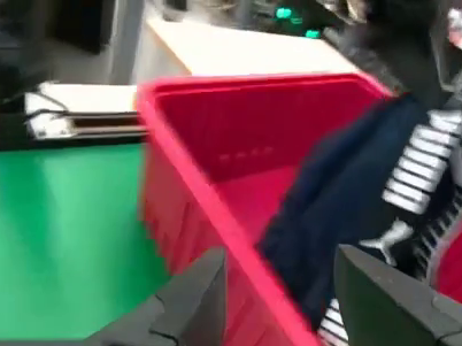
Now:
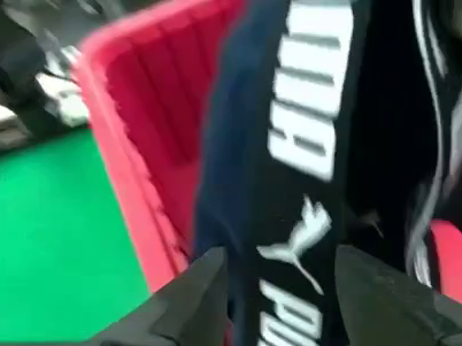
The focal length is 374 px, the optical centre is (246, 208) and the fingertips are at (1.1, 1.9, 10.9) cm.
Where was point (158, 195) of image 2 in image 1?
[220, 197]
